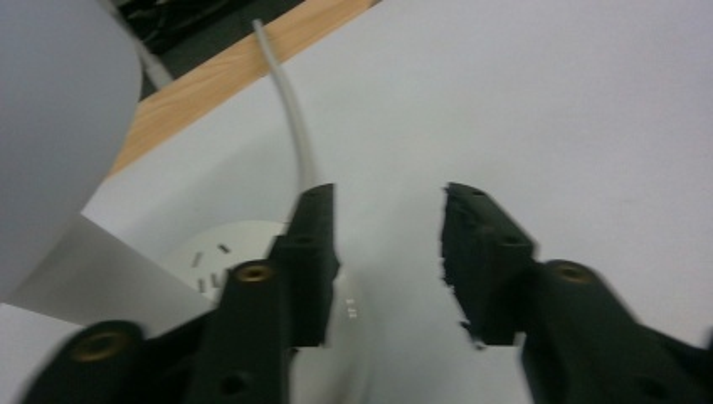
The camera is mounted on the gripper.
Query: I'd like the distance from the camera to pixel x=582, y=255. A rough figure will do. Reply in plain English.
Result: The z-distance from the camera to pixel x=582, y=255 is 7in.
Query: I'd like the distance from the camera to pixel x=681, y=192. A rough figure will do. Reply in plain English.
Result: The z-distance from the camera to pixel x=681, y=192 is 7in.
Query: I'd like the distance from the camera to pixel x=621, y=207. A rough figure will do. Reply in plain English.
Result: The z-distance from the camera to pixel x=621, y=207 is 7in.
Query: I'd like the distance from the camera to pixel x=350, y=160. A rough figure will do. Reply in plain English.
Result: The z-distance from the camera to pixel x=350, y=160 is 9in.
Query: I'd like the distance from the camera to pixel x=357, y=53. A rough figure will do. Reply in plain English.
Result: The z-distance from the camera to pixel x=357, y=53 is 11in.
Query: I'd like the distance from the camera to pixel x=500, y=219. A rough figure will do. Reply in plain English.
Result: The z-distance from the camera to pixel x=500, y=219 is 3in.
